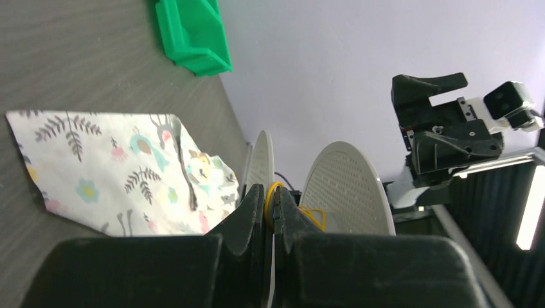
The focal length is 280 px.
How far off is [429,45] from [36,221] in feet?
2.98

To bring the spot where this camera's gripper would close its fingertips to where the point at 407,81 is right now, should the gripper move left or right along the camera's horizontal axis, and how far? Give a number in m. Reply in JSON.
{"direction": "right", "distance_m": 0.187}

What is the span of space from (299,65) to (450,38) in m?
0.42

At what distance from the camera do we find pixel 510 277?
2.45m

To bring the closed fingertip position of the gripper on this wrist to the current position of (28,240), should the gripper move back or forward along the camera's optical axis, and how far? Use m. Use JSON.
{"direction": "forward", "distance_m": 0.067}

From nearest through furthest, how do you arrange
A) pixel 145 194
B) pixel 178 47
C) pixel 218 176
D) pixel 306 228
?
pixel 306 228 < pixel 145 194 < pixel 178 47 < pixel 218 176

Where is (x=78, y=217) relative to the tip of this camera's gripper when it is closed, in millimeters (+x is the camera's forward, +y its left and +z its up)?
(108, 179, -40)

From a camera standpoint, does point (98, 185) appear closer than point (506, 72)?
Yes

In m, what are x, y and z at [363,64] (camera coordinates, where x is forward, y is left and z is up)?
(0.804, -0.265, 0.266)

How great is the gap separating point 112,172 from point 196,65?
334mm

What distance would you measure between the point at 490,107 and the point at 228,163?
20.75 inches

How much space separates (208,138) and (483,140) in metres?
0.49

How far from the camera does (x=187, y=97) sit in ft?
1.83

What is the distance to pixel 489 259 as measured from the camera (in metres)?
2.65

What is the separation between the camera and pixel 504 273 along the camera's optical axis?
2489mm

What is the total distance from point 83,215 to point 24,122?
0.314ft

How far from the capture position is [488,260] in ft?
8.72

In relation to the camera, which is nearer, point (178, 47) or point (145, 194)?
point (145, 194)

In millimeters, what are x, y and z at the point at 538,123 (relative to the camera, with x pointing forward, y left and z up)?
(348, -337, 41)

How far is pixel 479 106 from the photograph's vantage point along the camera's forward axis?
389 millimetres

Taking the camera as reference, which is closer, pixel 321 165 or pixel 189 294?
pixel 189 294

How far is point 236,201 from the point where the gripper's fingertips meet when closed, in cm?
46.4

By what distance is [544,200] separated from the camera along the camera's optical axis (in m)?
1.76

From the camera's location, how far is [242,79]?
0.84 meters

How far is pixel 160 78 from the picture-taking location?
472mm

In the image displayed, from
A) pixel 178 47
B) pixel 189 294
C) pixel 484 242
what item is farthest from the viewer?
pixel 484 242

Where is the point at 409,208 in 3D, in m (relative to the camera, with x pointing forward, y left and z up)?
(0.724, -0.358, -0.139)
